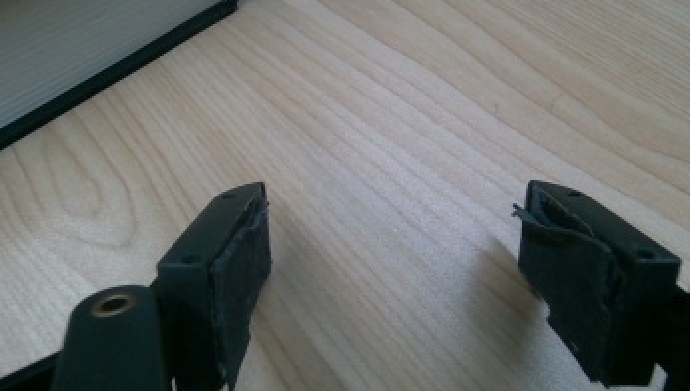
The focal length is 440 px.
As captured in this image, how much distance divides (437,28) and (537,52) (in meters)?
0.034

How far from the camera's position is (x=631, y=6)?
0.151m

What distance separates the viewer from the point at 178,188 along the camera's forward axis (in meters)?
0.118

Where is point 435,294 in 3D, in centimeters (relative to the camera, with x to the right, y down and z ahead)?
(2.2, 2.3, 10.4)

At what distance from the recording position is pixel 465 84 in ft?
0.441

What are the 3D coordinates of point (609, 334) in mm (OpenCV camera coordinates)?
(39, 20, 63)

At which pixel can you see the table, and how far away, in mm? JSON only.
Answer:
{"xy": [457, 90], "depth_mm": 133}

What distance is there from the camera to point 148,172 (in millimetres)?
121

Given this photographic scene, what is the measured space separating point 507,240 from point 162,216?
0.089m

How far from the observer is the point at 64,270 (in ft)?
0.354

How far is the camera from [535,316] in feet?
0.331

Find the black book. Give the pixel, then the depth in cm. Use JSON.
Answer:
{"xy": [58, 30], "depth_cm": 11.8}

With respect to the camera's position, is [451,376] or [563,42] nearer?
[451,376]

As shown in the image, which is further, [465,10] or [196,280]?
[465,10]

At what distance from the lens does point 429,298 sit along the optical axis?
0.103 m

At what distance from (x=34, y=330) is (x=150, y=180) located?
0.043 m

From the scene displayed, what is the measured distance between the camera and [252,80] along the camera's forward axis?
136 millimetres

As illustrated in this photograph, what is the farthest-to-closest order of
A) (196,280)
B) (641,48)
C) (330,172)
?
(641,48) → (330,172) → (196,280)

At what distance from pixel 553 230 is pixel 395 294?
0.136ft
